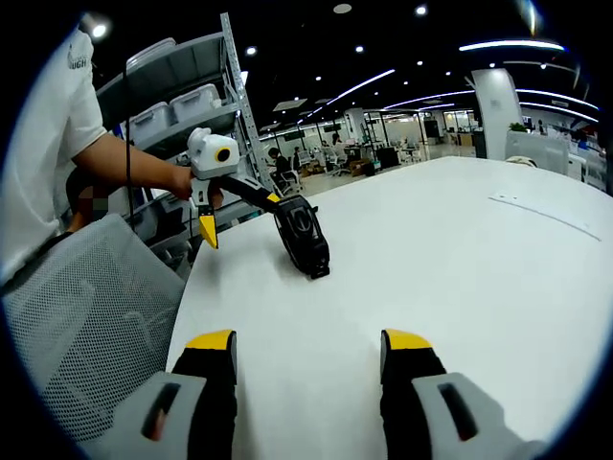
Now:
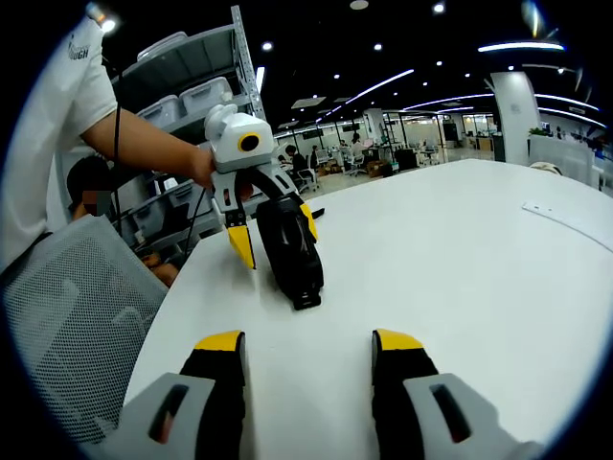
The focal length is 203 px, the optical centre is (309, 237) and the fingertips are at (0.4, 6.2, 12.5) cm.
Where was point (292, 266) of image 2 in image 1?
[305, 249]
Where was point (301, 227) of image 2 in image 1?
[312, 217]
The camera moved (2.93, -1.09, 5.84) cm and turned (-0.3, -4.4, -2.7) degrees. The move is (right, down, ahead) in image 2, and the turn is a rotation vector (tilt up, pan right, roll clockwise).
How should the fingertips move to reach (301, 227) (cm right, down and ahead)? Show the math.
Same point in image 1: (312, 217)
Lens distortion: small
With the camera's turn undone = (312, 217) rotated by (0.3, 4.4, 2.7) degrees = (329, 216)
Disparity in x = 329 - 301 = 28 px
Pixels from centre = 329 - 309 = 20 px
Depth = (focal length * move right - pixels from centre * move ahead) / disparity = (203 * 2.93 - 20 * 5.84) / 28 = (594.79 - 116.8) / 28 = 477.99 / 28 = 17.1 cm
Right of the camera = (x - centre x) * depth / focal length = (301 - 309) * 17.1 / 203 = -0.7 cm
Down from the camera = (y - centre y) * depth / focal length = (227 - 237) * 17.1 / 203 = -0.8 cm
From the fingertips = (right, down, depth) - fingertips = (-0.7, -0.8, 17.1) - (0.4, 6.2, 12.5) = (-1.1, -7.0, 4.6) cm
Between the fingers? no
